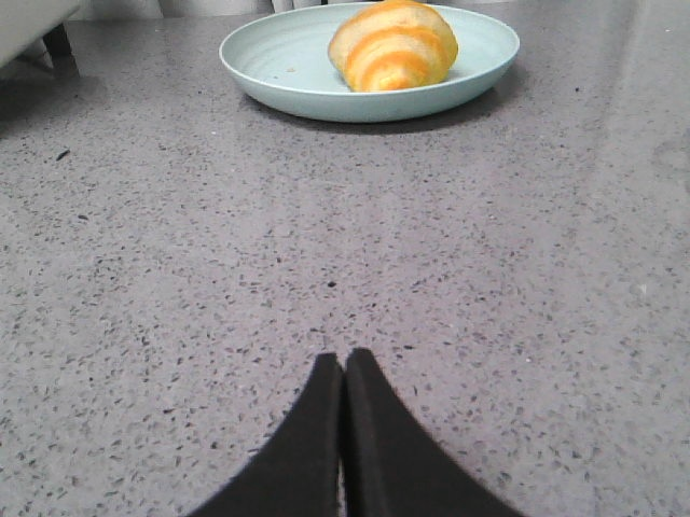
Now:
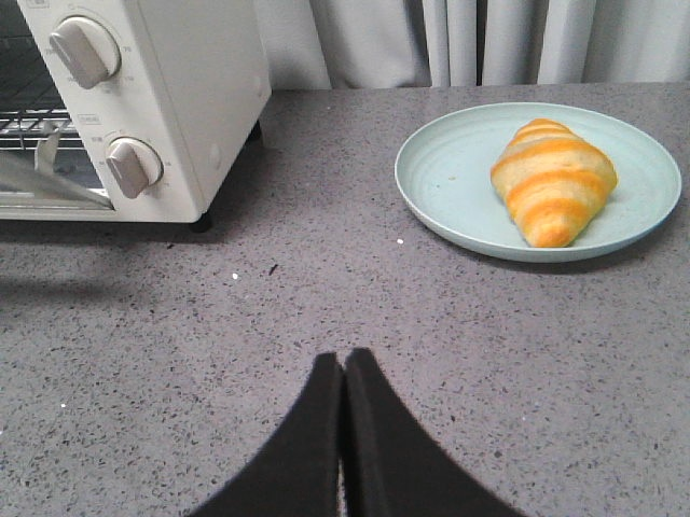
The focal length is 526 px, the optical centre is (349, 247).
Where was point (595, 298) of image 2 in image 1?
[442, 147]
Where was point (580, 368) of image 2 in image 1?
[427, 201]
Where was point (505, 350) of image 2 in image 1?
[344, 196]
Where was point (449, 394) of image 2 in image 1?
[276, 240]
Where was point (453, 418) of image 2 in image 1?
[279, 259]
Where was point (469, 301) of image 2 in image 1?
[305, 161]
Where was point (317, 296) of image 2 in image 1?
[117, 173]
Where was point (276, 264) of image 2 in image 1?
[68, 150]
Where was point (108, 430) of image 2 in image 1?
out of view
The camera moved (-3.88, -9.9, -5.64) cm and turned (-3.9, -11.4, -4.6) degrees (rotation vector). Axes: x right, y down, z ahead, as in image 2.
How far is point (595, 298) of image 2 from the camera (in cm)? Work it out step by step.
Match in image 1: (442, 147)
Lens distortion: small
With the camera's turn undone = (442, 147) rotated by (3.9, 11.4, 4.6) degrees = (568, 115)
Disparity in y = 115 - 298 = -183 px
Pixels from centre = 115 - 247 = -132 px
Depth = (focal length · move down - pixels from centre · move ahead) / disparity = (526 · (-9.9) - (-132) · (-5.64)) / (-183) = (-5207.4 - 744.48) / (-183) = -5951.88 / (-183) = 32.5 cm
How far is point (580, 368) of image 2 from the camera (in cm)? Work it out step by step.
Match in image 1: (427, 201)
Lens distortion: small
With the camera's turn undone = (427, 201) rotated by (3.9, 11.4, 4.6) degrees = (545, 172)
Disparity in y = 172 - 368 = -196 px
Pixels from centre = 172 - 247 = -75 px
Depth = (focal length · move down - pixels from centre · move ahead) / disparity = (526 · (-9.9) - (-75) · (-5.64)) / (-196) = (-5207.4 - 423) / (-196) = -5630.4 / (-196) = 28.7 cm
